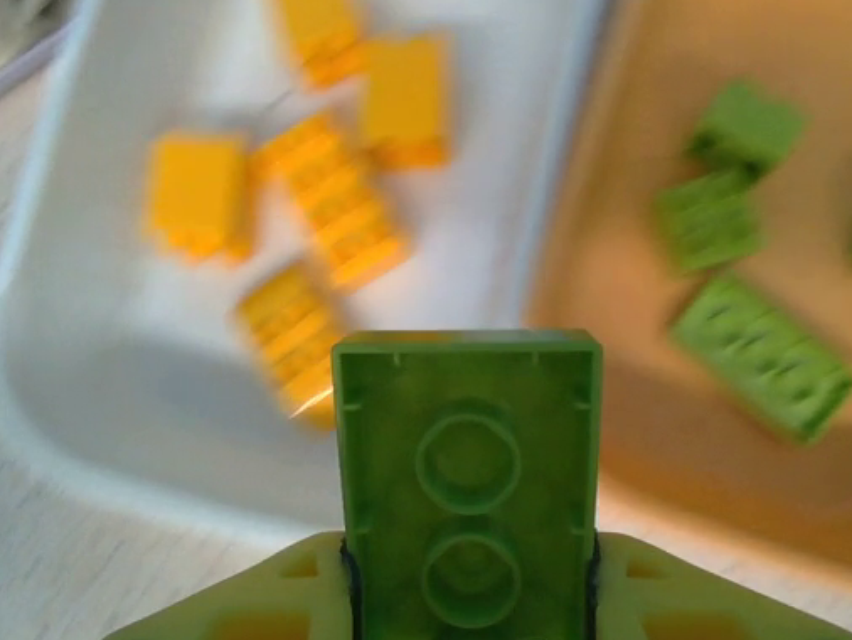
Prompt: Shifting the green plastic brick near column 470, row 432 which way, left or right in the camera view, would widen the horizontal gap between it and the square green lego near column 746, row 130?
Response: Left.

Prompt: Which way should a wrist camera swing, left or right, to re-center its view from the square green lego near column 746, row 130 to the green plastic brick near column 470, row 432?
Response: Left.

Prompt: Cutting away the image from the top down, is the green plastic brick near column 470, row 432 gone before the square green lego near column 746, row 130?
Response: No.

